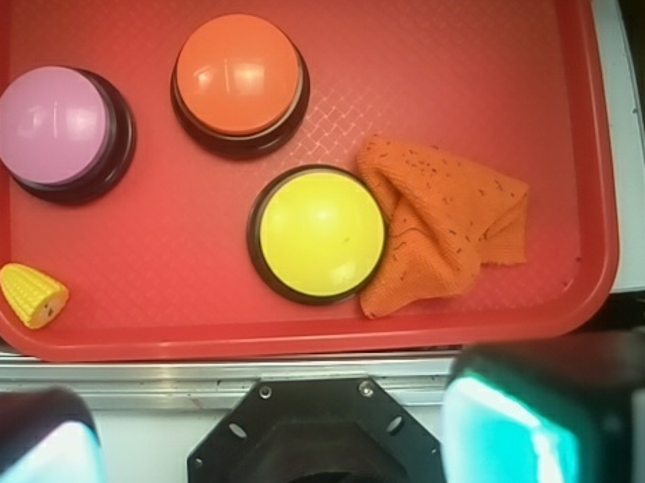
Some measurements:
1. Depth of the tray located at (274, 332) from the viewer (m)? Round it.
0.28 m.
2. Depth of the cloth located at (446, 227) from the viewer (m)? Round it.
0.28 m.
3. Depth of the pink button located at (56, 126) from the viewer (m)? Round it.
0.25 m.
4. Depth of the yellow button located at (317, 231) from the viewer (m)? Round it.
0.27 m.
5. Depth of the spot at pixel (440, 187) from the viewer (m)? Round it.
0.29 m.
